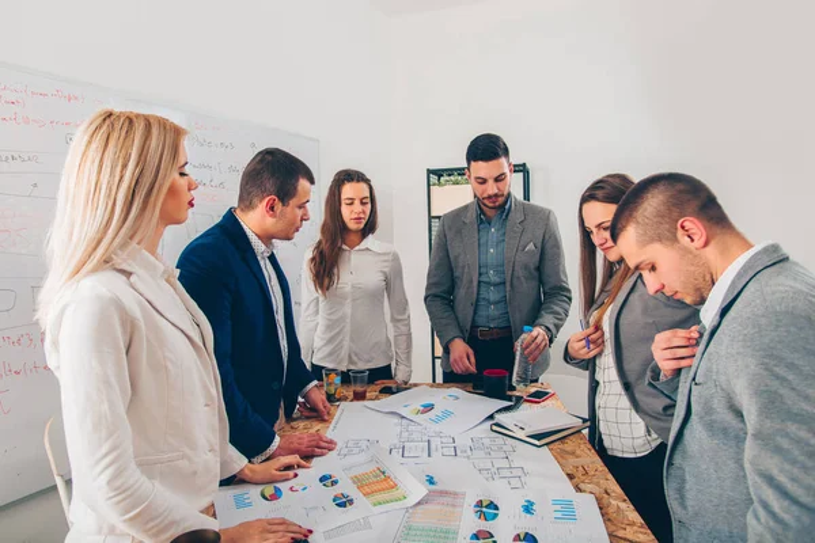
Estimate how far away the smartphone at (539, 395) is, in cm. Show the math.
Edges: (525, 402), (551, 389)
Actual span parallel to the image plane ≈ 9.7 cm
Span in pixels = sqrt((551 - 525)^2 + (402 - 389)^2) = 29 px
Focal length ≈ 490 px
Depth = focal length * actual span / span in pixels = 490 * 9.7 / 29 = 163.9 cm
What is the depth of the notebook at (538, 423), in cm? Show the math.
Edges: (495, 418), (582, 423)
Actual span parallel to the image plane ≈ 25.0 cm
Span in pixels = sqrt((582 - 495)^2 + (423 - 418)^2) = 87 px
Depth = focal length * actual span / span in pixels = 490 * 25.0 / 87 = 140.8 cm
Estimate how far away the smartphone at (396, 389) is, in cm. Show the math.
Edges: (378, 390), (409, 387)
Actual span parallel to the image plane ≈ 11.2 cm
Span in pixels = sqrt((409 - 378)^2 + (390 - 387)^2) = 31 px
Depth = focal length * actual span / span in pixels = 490 * 11.2 / 31 = 177.0 cm
